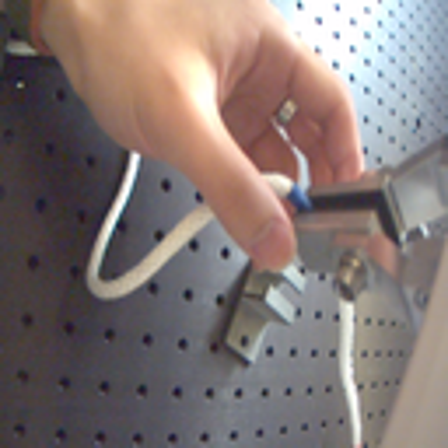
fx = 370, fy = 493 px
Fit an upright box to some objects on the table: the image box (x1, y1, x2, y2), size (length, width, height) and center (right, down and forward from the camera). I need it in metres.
1. gray metal bracket: [224, 266, 304, 364], [0.056, 0.032, 0.029], [0.029, 0.046, 0.253] m

